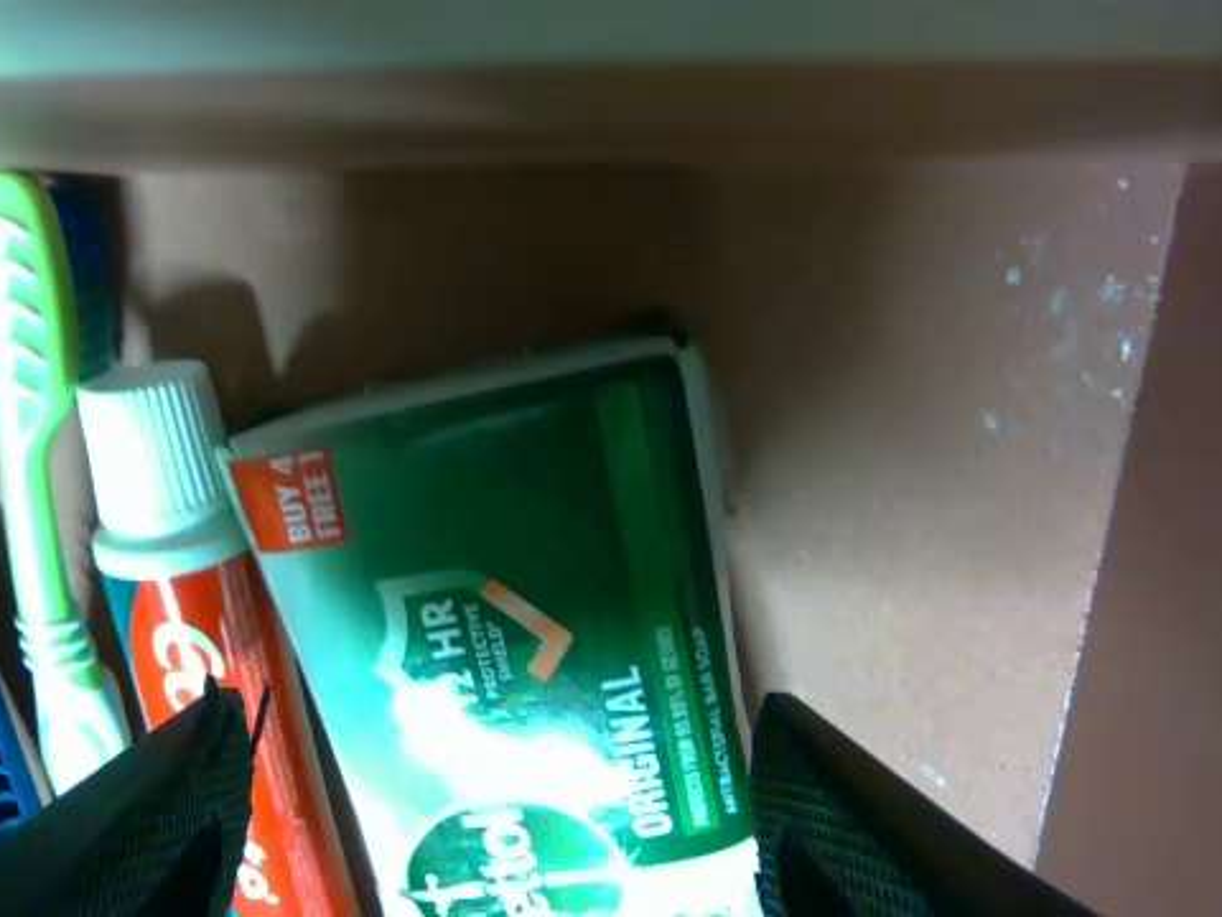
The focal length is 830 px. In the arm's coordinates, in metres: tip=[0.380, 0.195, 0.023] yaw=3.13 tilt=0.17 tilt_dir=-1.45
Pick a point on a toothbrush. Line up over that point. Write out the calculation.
Toothbrush: at (16, 301)
Spot straight below the gripper: (497, 752)
Offset right in the picture ≈ -0.057 m
Offset up in the picture ≈ 0.050 m
Picture right, in the arm's axes = (cos(yaw), sin(yaw)) = (cos(3.13), sin(3.13)) = (-1.000, 0.012)
Picture up, in the arm's axes = (-sin(yaw), cos(yaw)) = (-0.012, -1.000)
Move = offset right × picture right + offset up × picture up = -0.057 × (-1.000, 0.012) + 0.050 × (-0.012, -1.000) = (0.056, -0.051) m
Goal = tip + move = (0.380, 0.195) + (0.056, -0.051) = (0.436, 0.144) m
Distance to move = √(0.056² + (-0.051)²) = 0.076 m
Lined up before moving (within 0.02 m)? 0.076 ≥ 0.02, so no
